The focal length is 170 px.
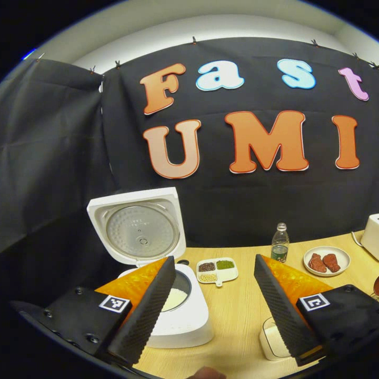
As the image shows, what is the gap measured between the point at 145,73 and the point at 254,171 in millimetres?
929

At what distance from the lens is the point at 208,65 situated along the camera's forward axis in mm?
648

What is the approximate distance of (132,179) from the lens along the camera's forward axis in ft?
3.244

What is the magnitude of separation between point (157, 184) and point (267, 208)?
598mm

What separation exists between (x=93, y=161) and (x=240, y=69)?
3.139 ft

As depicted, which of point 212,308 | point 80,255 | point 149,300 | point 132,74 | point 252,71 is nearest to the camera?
point 149,300

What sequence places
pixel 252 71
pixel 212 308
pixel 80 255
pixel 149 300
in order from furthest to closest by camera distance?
pixel 80 255, pixel 252 71, pixel 212 308, pixel 149 300

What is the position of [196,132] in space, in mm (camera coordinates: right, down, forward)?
(25, -306, 759)

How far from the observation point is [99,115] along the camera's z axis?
2.958 feet

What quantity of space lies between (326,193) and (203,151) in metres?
0.626

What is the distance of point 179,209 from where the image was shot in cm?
41.9

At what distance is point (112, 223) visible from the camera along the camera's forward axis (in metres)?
0.413

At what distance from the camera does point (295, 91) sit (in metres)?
0.516

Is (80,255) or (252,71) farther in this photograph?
(80,255)

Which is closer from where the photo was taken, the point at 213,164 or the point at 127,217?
the point at 127,217

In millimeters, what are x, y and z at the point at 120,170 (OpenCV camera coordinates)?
(-434, -132, 990)

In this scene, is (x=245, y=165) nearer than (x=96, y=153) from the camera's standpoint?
Yes

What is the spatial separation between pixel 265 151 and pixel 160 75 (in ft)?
2.479

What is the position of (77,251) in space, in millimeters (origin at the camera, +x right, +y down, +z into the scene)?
(-563, 333, 640)

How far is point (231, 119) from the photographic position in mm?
672

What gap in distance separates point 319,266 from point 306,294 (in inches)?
23.26

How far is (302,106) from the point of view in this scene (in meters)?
0.523

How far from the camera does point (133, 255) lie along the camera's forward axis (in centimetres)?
46.1
